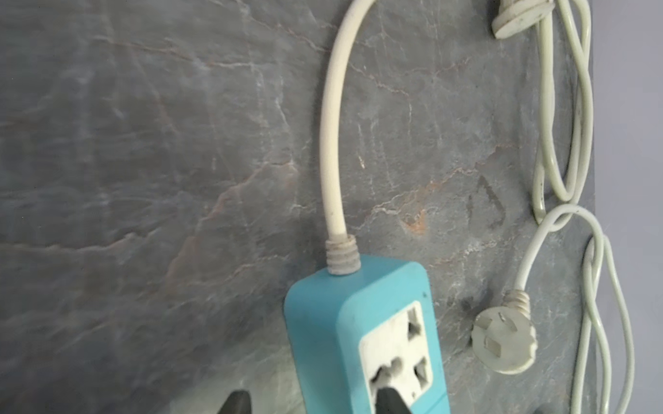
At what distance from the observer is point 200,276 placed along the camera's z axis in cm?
10.3

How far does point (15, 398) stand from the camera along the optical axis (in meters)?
0.073

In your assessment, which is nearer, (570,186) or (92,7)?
(92,7)

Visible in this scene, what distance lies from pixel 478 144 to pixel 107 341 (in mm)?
218

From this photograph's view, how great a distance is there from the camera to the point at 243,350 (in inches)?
4.39

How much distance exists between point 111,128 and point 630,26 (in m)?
0.543

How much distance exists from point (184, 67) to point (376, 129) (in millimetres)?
88

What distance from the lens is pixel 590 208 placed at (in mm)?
361

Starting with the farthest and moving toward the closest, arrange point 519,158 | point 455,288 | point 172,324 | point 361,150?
point 519,158 → point 455,288 → point 361,150 → point 172,324

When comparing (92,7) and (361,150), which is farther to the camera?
(361,150)

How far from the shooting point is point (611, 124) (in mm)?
420

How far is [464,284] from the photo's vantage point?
0.204 metres

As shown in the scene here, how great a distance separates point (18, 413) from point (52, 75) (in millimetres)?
81

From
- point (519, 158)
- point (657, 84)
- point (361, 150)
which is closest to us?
point (361, 150)

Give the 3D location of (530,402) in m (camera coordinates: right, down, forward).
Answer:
(0.153, 0.142, 0.260)

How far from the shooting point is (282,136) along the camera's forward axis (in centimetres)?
12.6

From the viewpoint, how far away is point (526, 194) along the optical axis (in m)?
0.263

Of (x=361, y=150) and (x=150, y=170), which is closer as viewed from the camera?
(x=150, y=170)

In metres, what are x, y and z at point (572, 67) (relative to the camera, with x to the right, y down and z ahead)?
(0.226, -0.122, 0.334)

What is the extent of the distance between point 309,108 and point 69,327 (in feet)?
0.345

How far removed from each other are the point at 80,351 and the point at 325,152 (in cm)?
9.9

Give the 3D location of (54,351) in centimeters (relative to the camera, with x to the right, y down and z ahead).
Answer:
(-7.3, 3.5, 7.9)

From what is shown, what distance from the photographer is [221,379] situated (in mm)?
106
